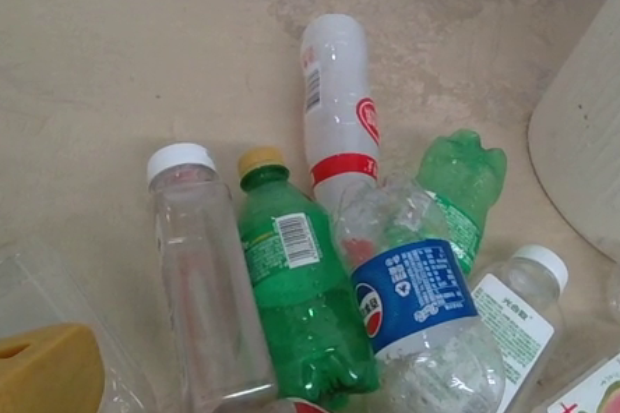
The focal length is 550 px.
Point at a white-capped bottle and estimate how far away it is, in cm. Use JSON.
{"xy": [341, 112], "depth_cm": 38.3}
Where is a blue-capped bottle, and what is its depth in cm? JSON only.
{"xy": [437, 399], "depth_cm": 24.2}
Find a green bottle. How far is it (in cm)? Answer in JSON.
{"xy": [319, 343], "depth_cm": 27.5}
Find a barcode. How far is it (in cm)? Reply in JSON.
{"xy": [293, 228], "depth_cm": 30.3}
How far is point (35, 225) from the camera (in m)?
0.324
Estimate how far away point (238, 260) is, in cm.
28.1
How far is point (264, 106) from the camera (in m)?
0.434
